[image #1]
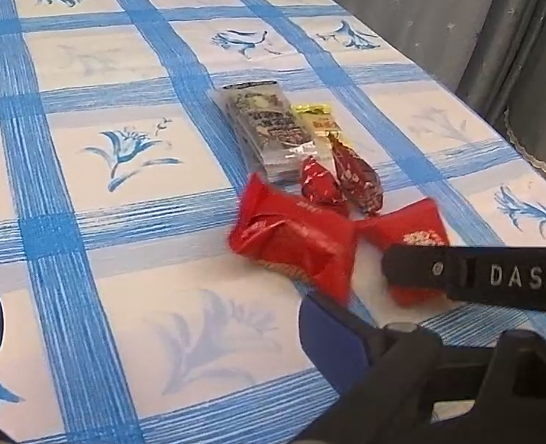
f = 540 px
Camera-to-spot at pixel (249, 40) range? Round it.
about 43 centimeters

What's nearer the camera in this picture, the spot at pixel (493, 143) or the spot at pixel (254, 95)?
the spot at pixel (254, 95)

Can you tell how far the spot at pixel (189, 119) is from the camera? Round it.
about 33 centimeters

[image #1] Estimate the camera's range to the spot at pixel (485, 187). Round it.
about 36 centimeters

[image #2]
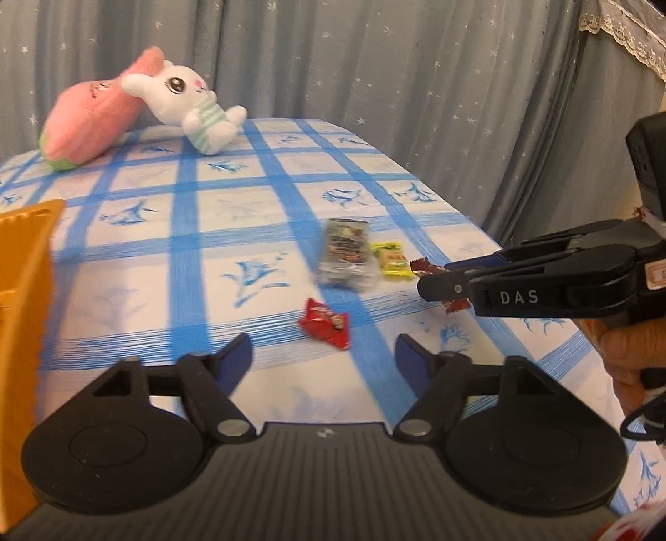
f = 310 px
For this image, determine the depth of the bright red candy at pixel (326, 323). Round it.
about 20 centimeters

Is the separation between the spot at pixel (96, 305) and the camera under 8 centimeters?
no

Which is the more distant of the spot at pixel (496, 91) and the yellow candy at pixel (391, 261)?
the spot at pixel (496, 91)

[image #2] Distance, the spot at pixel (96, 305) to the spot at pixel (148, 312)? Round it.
about 5 centimeters

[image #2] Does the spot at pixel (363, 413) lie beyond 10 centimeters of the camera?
yes

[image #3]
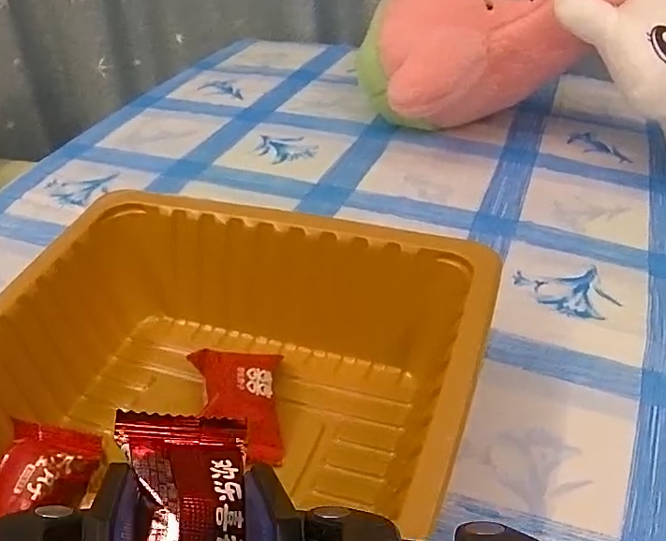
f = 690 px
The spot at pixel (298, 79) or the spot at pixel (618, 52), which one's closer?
the spot at pixel (618, 52)

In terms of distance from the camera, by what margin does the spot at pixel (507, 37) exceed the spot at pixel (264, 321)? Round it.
about 13 centimeters

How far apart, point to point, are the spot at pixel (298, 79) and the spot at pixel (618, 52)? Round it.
about 34 centimeters

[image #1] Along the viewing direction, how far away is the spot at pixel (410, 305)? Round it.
about 26 centimeters

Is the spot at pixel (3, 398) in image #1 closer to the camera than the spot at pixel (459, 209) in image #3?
yes

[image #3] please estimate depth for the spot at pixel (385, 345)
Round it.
about 35 centimeters

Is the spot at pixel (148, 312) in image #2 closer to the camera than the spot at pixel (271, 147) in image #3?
yes

